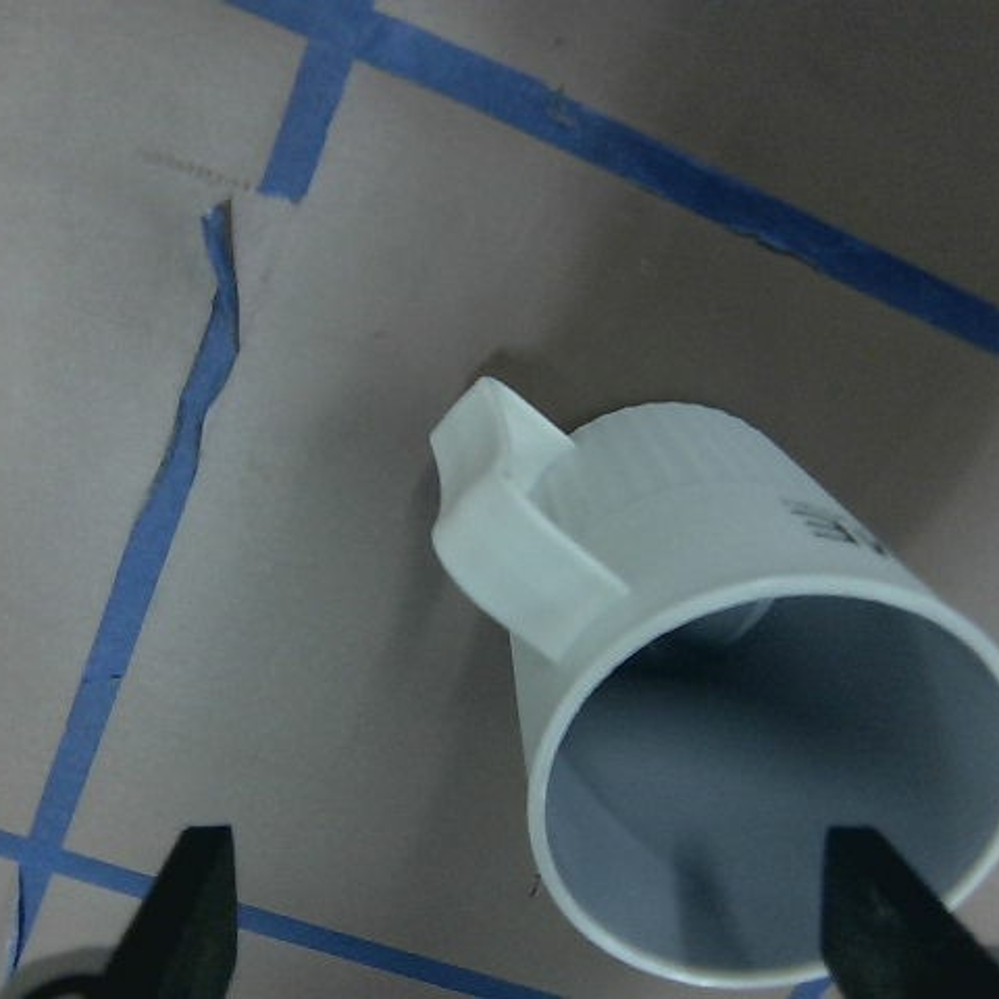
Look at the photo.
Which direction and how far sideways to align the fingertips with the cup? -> Right by 6 cm.
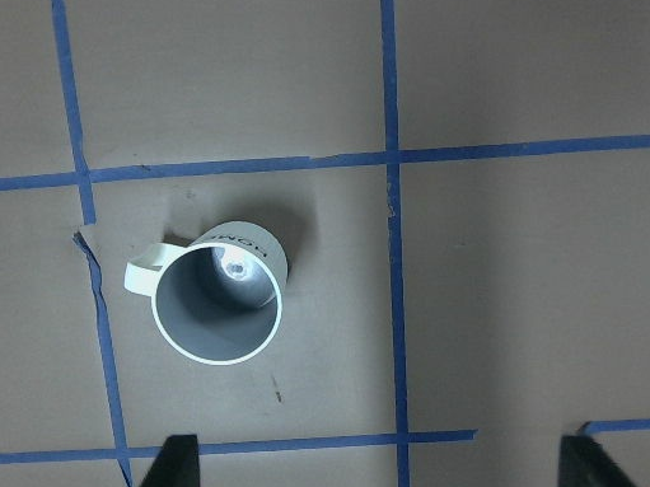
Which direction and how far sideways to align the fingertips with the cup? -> Left by 11 cm.
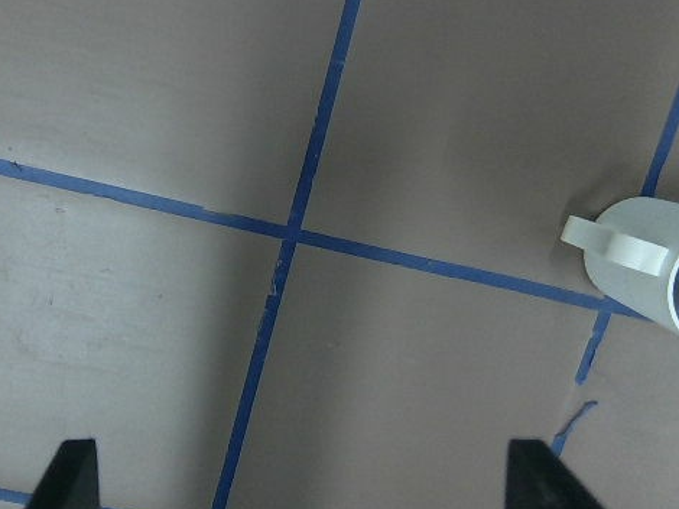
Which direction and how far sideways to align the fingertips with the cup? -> Right by 22 cm.
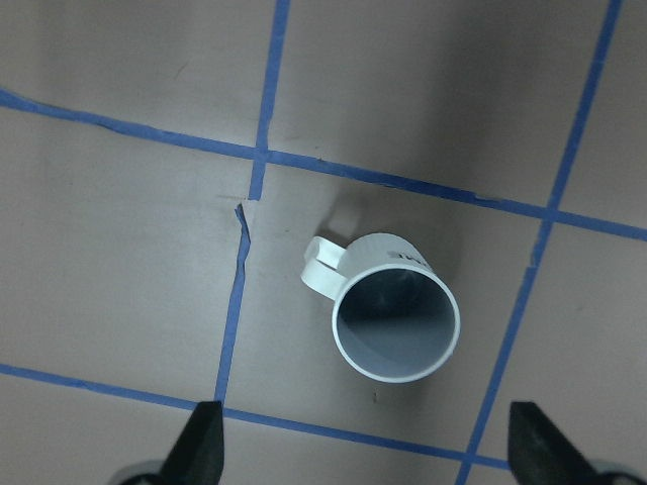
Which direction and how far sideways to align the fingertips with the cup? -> Right by 5 cm.
